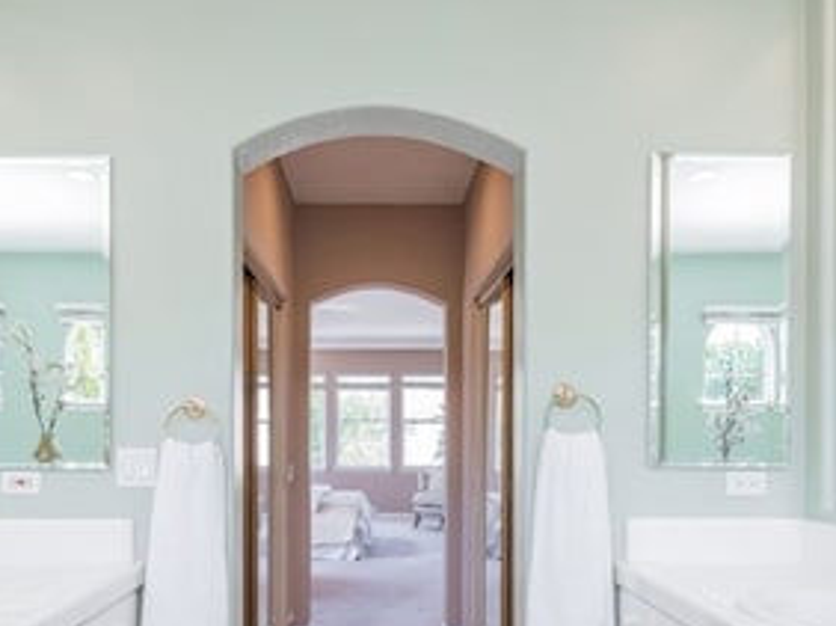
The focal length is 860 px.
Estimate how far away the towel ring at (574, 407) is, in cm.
244.5
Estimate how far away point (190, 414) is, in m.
2.436
